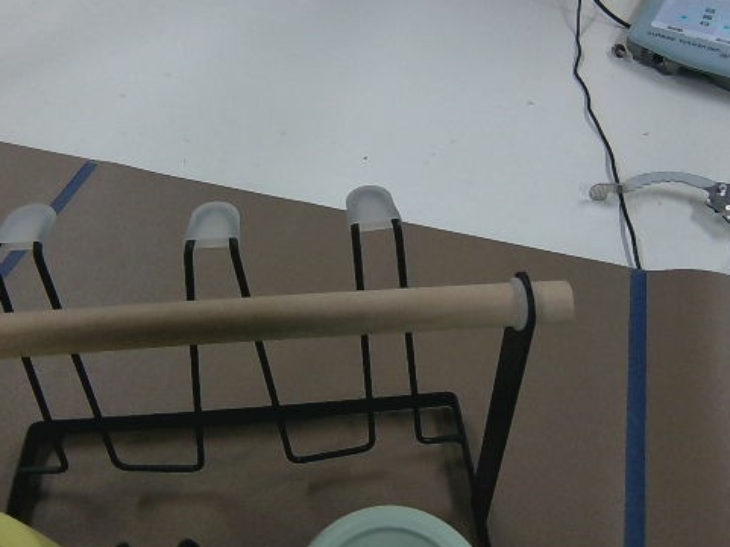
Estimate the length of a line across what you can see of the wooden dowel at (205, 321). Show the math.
True size ~ 1.3 cm
Endpoints: (204, 301), (206, 342)
Size in the image = sqrt((206 - 204)**2 + (342 - 301)**2) = 41 px
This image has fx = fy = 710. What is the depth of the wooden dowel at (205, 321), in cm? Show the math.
Distance from the camera = focal length * true size / size in the image = 710 * 1.3 / 41 = 22.5 cm
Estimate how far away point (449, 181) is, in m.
0.68
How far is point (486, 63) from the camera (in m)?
0.82
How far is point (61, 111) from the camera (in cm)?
75.0
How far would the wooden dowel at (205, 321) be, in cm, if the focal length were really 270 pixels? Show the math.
Distance from the camera = focal length * true size / size in the image = 270 * 1.3 / 41 = 8.6 cm
